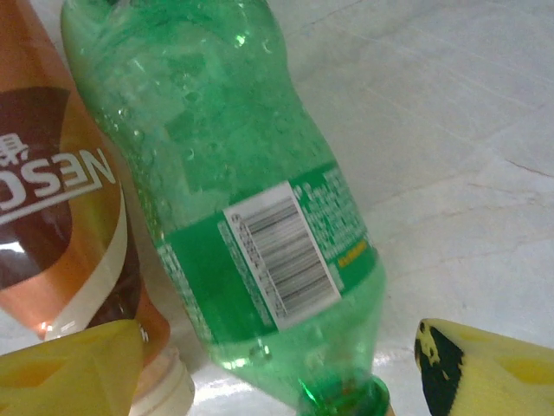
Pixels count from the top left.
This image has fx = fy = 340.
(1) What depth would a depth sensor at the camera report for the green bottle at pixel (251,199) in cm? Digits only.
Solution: 7.8
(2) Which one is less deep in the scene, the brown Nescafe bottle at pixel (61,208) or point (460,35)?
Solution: brown Nescafe bottle at pixel (61,208)
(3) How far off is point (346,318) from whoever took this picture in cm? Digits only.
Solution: 8.3
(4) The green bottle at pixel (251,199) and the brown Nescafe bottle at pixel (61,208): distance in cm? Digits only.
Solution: 5.7
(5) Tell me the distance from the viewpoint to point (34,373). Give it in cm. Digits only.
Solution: 7.1
